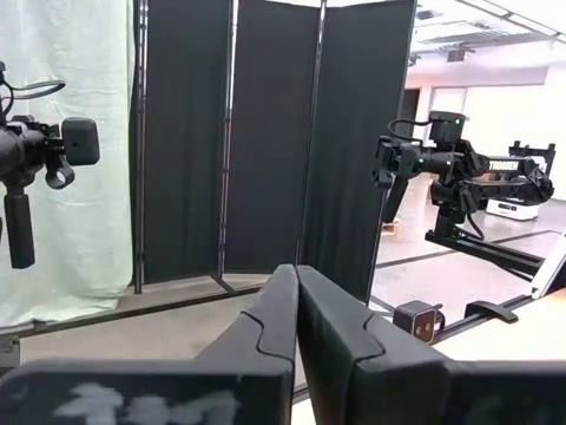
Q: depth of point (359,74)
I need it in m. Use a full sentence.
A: In this image, the depth of point (359,74) is roughly 2.22 metres.
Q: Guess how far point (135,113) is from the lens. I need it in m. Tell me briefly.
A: The distance from the camera to point (135,113) is 2.02 metres.
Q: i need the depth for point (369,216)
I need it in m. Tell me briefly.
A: Judging by eye, point (369,216) is 2.37 metres from the camera.
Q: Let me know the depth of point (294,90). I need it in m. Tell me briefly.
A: The range from the camera to point (294,90) is 2.42 metres.
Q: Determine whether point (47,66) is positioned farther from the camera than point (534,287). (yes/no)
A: Yes
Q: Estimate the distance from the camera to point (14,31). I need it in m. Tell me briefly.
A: Measured from the camera, point (14,31) is 1.60 metres away.
